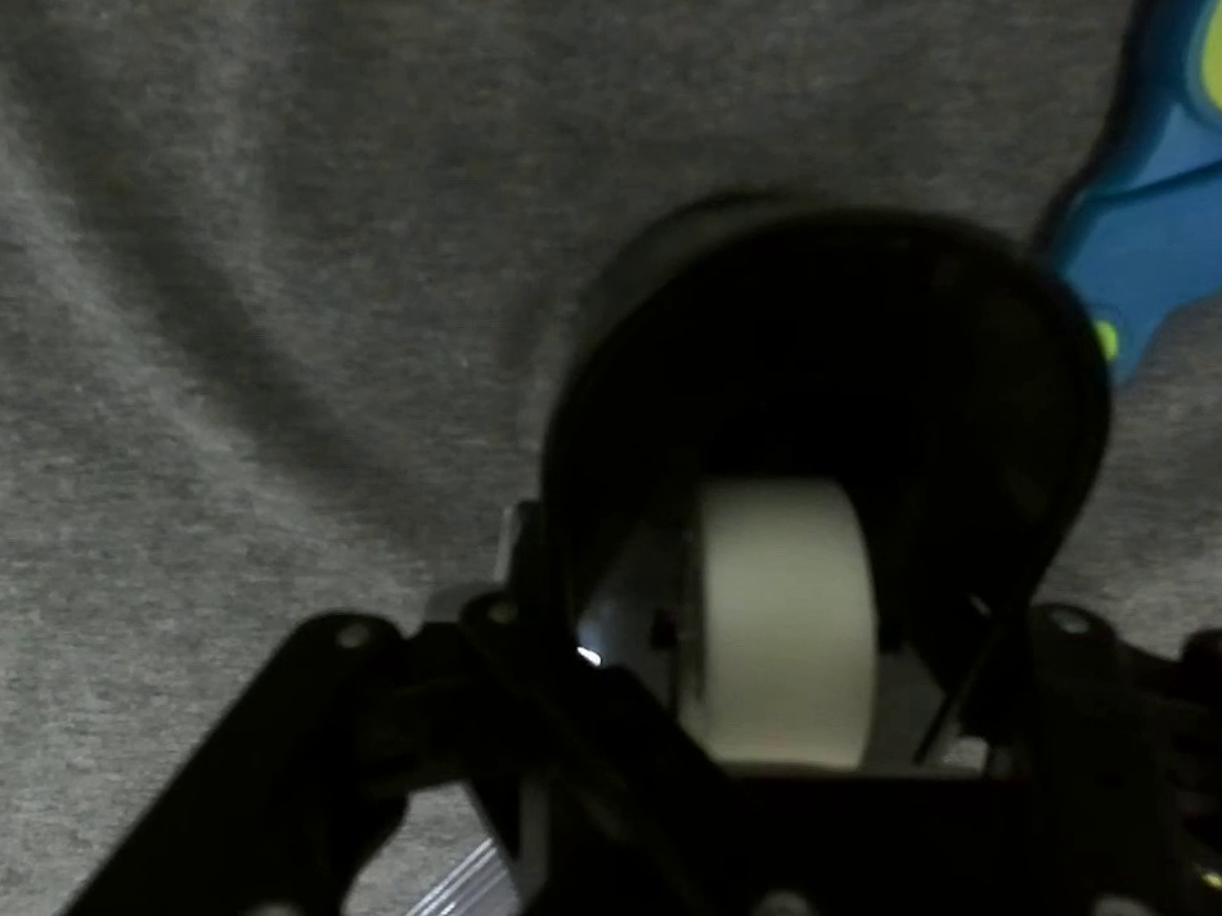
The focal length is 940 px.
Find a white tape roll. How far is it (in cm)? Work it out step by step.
Location: (785, 660)
Endpoints: (701, 621), (876, 626)
Size in pixels = sqrt((876 - 701)^2 + (626 - 621)^2) = 175 px
Physical size: about 2.1 cm
Depth = focal length * physical size / size in pixels = 940 * 2.1 / 175 = 11.3 cm
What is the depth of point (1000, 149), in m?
0.149
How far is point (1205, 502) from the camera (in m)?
0.175
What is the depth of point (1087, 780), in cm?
8.6
